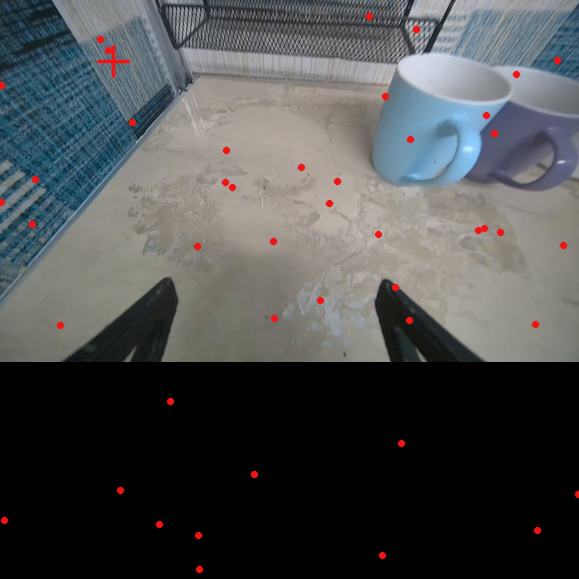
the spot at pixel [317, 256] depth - 180 millimetres.
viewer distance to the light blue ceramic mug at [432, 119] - 157 millimetres.
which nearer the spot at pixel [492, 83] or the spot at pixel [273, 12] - The spot at pixel [492, 83].
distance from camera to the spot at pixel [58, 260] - 182 millimetres.
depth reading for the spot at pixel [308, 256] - 180 millimetres.
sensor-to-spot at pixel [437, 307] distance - 154 millimetres.
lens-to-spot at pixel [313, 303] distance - 157 millimetres.
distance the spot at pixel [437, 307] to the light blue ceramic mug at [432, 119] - 135 millimetres.
